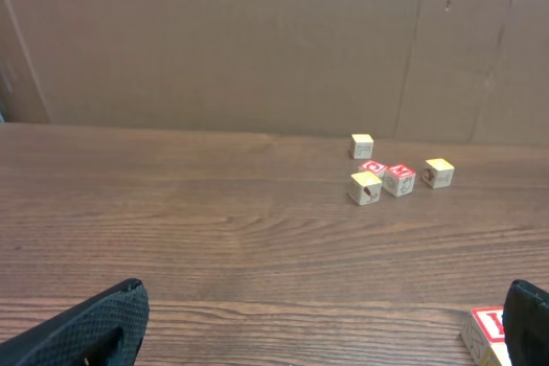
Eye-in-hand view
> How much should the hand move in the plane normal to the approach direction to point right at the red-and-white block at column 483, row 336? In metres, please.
0.120 metres to the right; 0.141 metres down
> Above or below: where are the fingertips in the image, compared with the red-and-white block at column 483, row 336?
above
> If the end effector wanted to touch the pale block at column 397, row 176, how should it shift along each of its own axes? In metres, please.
0.101 metres to the right; 0.122 metres down; 0.333 metres forward
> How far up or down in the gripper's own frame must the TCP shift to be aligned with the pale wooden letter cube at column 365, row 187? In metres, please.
0.124 metres down
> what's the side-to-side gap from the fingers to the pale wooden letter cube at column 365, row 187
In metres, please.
0.055 metres to the right
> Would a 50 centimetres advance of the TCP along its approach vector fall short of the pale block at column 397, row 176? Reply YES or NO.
NO
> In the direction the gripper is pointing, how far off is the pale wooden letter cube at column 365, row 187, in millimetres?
roughly 305 millimetres
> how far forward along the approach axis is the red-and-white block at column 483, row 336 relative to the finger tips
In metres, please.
roughly 0.101 metres
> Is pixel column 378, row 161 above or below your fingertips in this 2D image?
above
